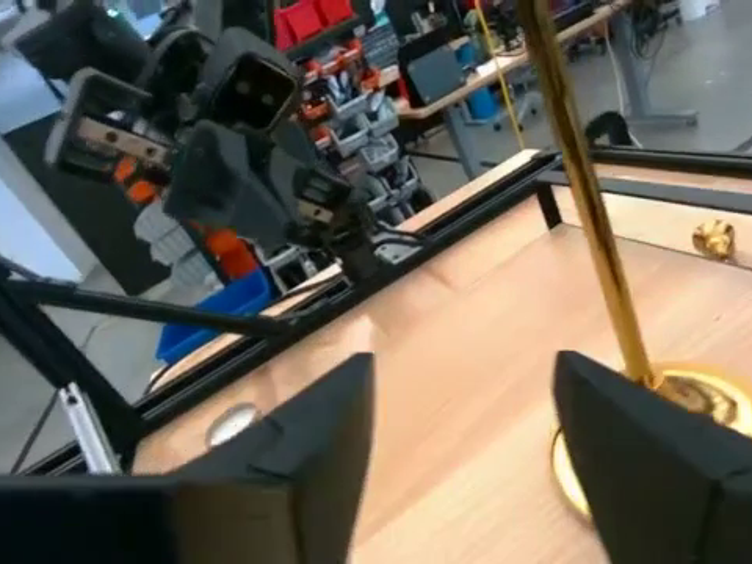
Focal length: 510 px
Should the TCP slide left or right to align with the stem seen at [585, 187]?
right
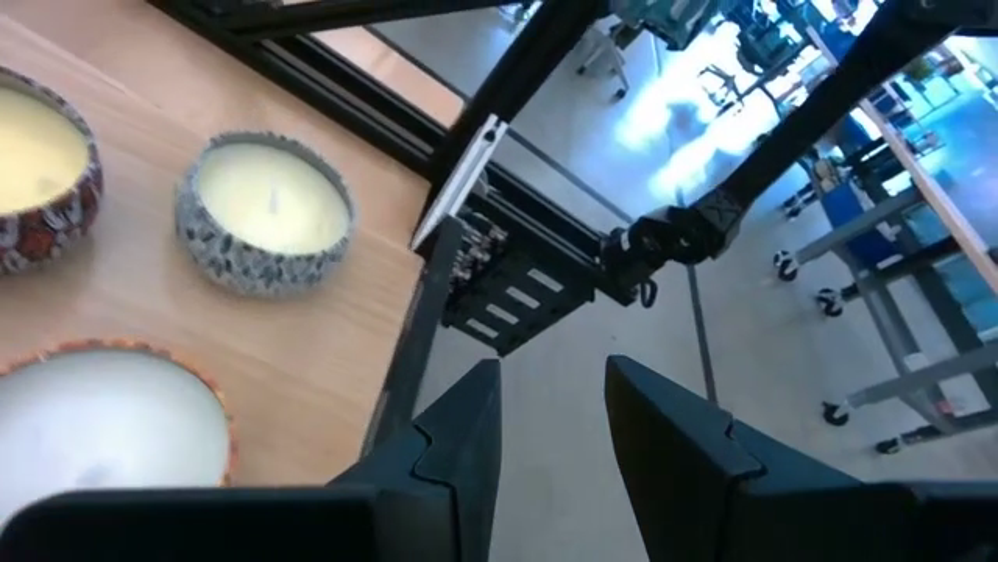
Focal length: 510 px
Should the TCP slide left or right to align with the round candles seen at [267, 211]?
left
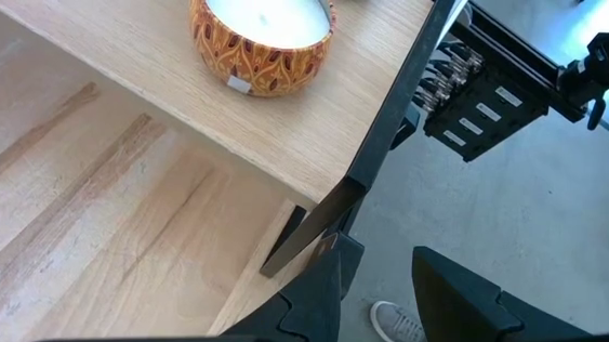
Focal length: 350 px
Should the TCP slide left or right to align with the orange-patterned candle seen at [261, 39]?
left
